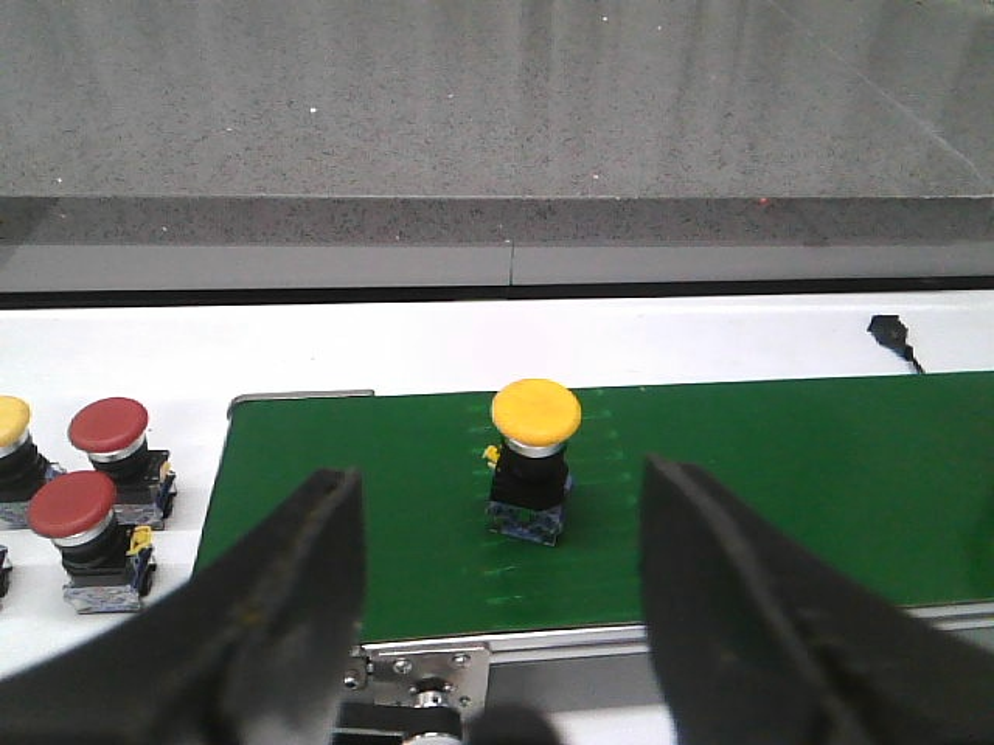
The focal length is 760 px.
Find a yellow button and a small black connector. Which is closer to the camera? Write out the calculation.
Yellow button: at (536, 412), depth ≈ 32.2 cm
Small black connector: at (889, 329), depth ≈ 59.4 cm
Comparison: 32.2 < 59.4
Answer: yellow button
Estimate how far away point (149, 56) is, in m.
0.730
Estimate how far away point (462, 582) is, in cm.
33.9
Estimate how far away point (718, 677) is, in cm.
8.7
